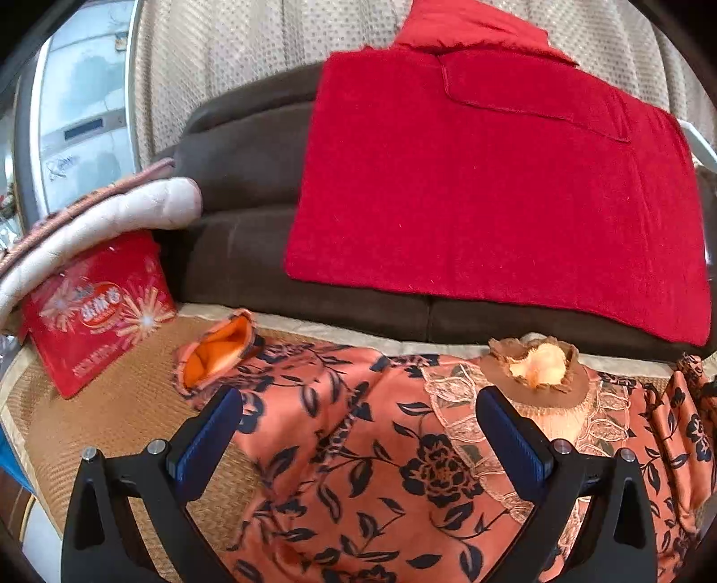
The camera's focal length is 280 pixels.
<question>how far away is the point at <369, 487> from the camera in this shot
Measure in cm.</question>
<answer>18.6 cm</answer>
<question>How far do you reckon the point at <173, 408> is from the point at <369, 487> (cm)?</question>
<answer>23.1 cm</answer>
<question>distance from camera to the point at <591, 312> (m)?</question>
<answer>0.281 m</answer>
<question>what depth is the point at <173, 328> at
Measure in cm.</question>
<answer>39.9 cm</answer>
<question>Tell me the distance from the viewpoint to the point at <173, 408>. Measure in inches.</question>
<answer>9.8 in</answer>
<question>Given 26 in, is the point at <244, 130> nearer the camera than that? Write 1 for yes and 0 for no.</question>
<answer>1</answer>
